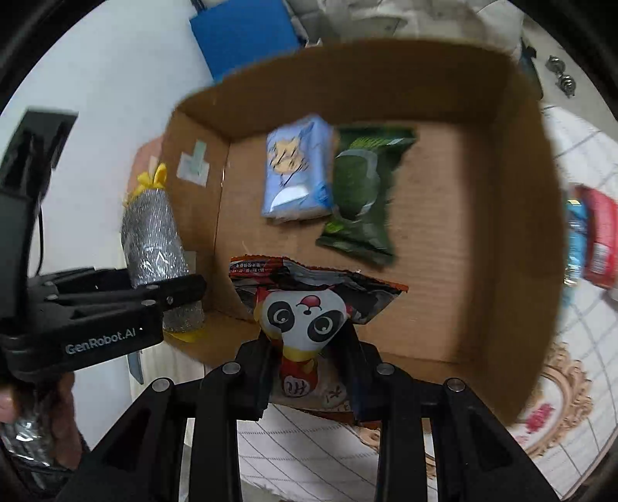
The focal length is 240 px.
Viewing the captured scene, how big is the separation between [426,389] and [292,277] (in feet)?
0.234

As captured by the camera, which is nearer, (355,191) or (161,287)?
(161,287)

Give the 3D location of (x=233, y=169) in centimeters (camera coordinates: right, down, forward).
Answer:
(-9.3, -11.8, 27.9)

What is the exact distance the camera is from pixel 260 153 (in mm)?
262

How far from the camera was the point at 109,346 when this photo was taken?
0.067 meters

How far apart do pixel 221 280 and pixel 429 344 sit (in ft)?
0.798

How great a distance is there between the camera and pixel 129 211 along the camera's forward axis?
0.140 meters

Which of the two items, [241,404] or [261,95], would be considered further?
[261,95]

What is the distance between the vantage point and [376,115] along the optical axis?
0.656 feet

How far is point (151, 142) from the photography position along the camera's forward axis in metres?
0.403

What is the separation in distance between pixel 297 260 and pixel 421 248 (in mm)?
121

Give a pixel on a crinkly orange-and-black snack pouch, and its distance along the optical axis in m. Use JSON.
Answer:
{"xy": [309, 309], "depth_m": 0.091}

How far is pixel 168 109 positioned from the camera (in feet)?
1.596

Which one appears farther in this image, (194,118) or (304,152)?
(194,118)

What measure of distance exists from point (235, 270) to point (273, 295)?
2.7cm

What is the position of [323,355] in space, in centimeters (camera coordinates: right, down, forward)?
(0.8, 4.1, 9.7)

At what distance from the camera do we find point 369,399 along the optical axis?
6.3 centimetres

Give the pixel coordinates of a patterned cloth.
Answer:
(560, 406)

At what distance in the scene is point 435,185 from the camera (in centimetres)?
18.4
